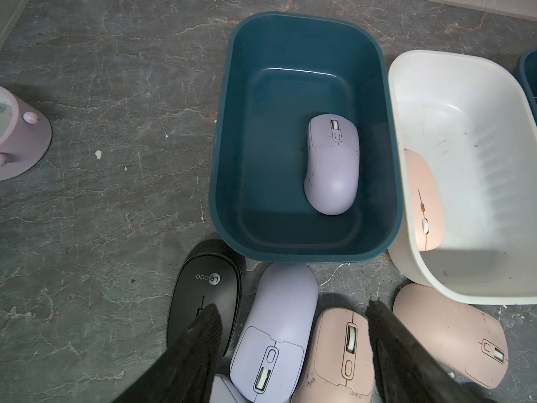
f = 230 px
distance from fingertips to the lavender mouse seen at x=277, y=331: 4 in
